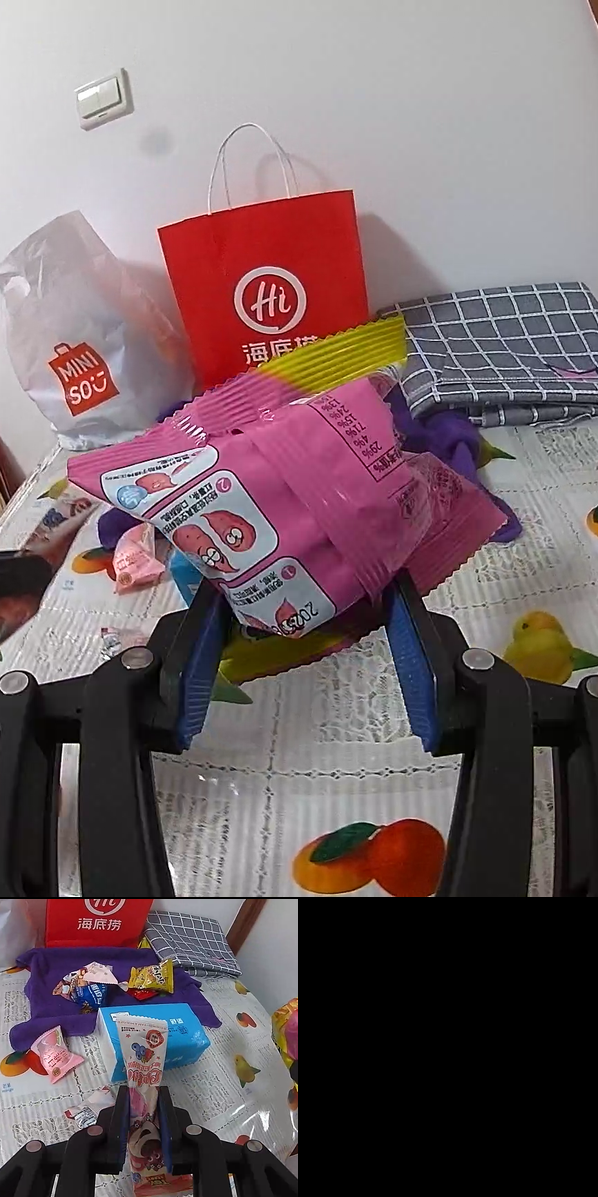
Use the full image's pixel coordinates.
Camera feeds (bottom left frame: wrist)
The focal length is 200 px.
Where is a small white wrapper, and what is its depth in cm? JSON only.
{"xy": [84, 1112], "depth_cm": 22.8}
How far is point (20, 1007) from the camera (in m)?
0.291
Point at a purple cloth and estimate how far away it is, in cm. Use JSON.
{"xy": [48, 977], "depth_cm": 34.8}
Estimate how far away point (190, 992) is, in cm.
42.1
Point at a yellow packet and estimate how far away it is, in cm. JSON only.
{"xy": [152, 976], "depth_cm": 34.5}
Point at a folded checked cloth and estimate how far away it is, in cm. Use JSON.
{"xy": [192, 945], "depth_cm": 51.0}
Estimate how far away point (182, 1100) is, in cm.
28.0
